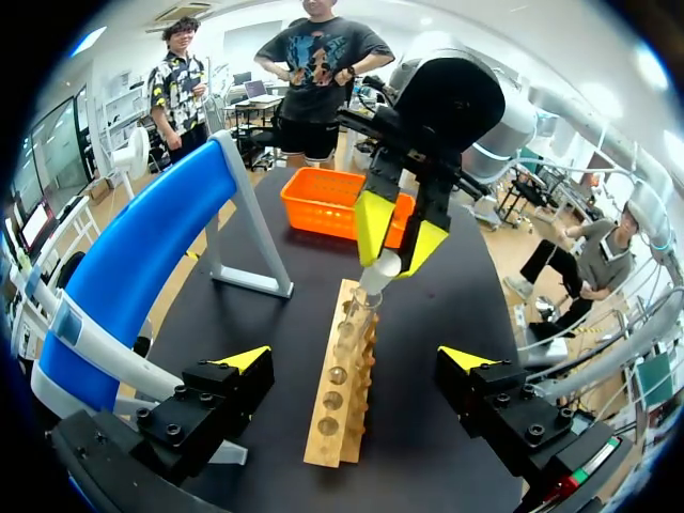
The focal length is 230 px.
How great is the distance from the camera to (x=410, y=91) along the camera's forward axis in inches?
4.57

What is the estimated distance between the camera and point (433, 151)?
0.14 metres

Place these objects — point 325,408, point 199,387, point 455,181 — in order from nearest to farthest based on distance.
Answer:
point 199,387, point 455,181, point 325,408

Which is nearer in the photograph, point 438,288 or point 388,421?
point 388,421

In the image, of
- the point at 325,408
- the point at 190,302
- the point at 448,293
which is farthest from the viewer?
the point at 448,293

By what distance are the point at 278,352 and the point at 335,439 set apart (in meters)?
0.17

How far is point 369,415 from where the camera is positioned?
10.75 inches

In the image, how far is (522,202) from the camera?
2.80m

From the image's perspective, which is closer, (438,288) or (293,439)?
(293,439)

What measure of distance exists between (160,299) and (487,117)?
1670mm

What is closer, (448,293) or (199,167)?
(199,167)

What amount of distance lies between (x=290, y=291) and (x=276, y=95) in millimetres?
2607

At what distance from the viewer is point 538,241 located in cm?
222.9

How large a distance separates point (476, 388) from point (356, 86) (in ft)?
13.45

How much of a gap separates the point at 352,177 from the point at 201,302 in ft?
1.42

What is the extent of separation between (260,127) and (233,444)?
2.52m

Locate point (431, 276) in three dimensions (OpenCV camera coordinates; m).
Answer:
(0.169, 0.019, 0.468)

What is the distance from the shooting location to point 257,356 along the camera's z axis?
0.09 m

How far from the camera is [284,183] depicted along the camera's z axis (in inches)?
24.32

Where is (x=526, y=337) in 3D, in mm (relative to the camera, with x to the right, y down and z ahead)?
(896, 360, 877)

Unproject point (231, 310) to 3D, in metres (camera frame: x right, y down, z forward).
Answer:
(-0.208, 0.074, 0.346)

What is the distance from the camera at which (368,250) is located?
0.411 feet

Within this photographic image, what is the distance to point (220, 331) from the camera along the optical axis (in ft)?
1.04
